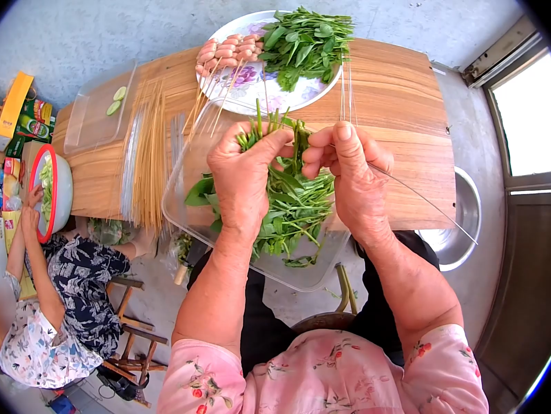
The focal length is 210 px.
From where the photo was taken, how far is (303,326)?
0.443 meters

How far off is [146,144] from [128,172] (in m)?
0.097

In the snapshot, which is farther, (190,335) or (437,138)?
(437,138)

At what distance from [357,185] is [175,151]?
42.8 cm

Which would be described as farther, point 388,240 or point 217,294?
point 217,294

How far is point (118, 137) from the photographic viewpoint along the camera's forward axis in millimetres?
485

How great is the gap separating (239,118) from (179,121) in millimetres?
167

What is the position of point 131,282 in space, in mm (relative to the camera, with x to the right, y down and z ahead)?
(-688, 369, 798)

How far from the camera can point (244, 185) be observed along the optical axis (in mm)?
202

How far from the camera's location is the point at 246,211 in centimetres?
20.9

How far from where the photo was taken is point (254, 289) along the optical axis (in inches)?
15.47

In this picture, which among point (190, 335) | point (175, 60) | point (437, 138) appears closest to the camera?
point (190, 335)

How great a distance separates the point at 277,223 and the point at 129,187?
1.355 ft

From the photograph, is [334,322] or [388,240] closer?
[388,240]

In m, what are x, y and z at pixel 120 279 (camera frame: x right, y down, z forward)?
(-0.773, 0.370, 0.809)

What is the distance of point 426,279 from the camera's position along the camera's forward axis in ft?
0.643

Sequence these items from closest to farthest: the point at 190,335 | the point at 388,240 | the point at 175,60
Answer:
the point at 388,240, the point at 190,335, the point at 175,60

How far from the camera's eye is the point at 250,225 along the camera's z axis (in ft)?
0.709

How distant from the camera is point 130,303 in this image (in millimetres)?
822

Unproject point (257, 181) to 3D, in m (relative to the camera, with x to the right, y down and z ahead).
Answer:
(-0.018, -0.025, 0.207)

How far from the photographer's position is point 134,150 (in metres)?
0.466

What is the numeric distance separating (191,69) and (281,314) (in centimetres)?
87.4

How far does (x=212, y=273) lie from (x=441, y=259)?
0.894 metres
